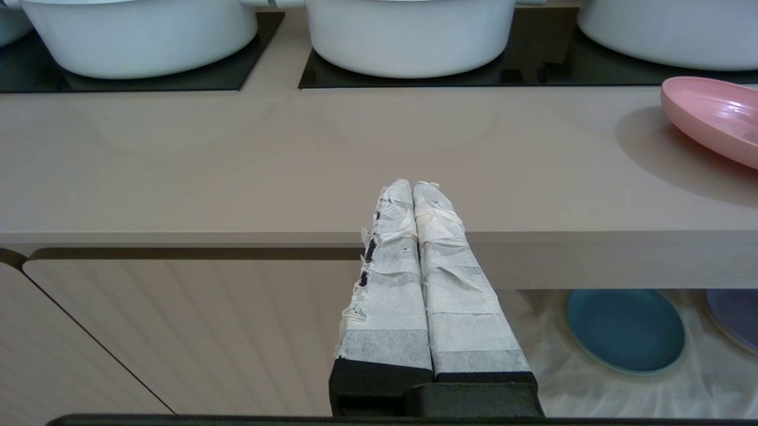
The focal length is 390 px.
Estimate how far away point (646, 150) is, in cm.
37.2
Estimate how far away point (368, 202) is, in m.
0.331
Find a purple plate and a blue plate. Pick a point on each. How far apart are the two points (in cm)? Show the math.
Purple plate: at (734, 316), depth ≈ 63.2 cm
Blue plate: at (625, 331), depth ≈ 65.4 cm
Difference in the image plane ≈ 17.0 cm
Depth difference = 65.4 − 63.2 = 2.2 cm
Distance = √(difference in the image plane² + depth difference²) = √(17.0² + 2.2²) = 17.1 cm
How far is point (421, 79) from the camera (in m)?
0.470
